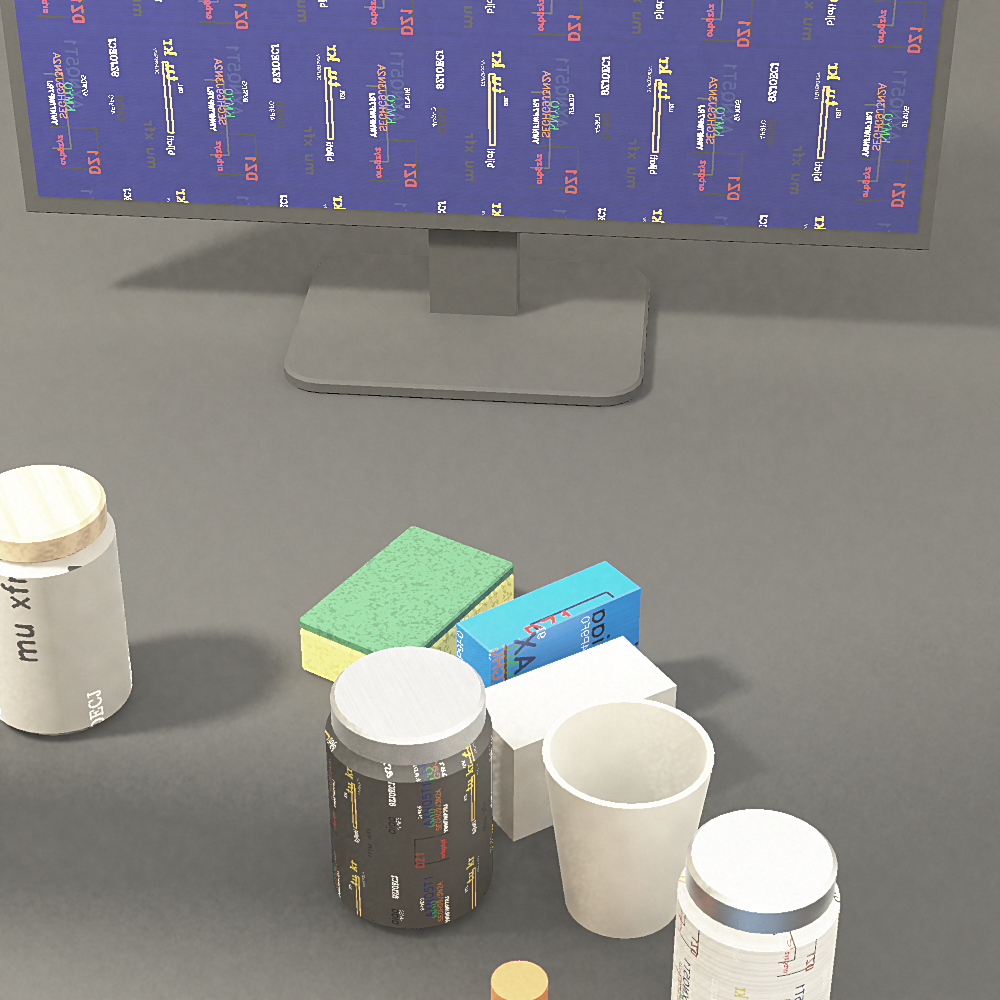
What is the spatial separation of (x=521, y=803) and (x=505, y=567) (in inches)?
6.70

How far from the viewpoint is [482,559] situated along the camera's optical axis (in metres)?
1.169

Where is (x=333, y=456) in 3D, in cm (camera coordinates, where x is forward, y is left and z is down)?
(131.3, 9.7, -2.5)

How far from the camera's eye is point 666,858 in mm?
958

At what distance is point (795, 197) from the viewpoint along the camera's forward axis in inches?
53.44

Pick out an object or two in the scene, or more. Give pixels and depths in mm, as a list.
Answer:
- jar [410,787]: 939 mm

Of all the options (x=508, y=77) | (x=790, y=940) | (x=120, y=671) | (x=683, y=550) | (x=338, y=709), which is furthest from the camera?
(x=508, y=77)

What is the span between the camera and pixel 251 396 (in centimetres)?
136.9

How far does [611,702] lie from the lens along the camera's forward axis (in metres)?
0.989

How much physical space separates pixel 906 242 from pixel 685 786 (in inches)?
19.68

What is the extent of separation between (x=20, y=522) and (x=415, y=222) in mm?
426

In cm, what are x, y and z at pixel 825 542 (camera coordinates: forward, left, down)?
(124.0, -17.8, 2.3)

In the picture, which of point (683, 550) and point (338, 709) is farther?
point (683, 550)

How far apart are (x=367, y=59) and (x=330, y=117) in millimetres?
45

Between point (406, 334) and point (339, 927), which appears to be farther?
point (406, 334)

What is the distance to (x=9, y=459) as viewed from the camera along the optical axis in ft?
4.297

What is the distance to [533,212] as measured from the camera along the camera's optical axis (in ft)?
4.524

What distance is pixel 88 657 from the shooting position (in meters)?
1.077
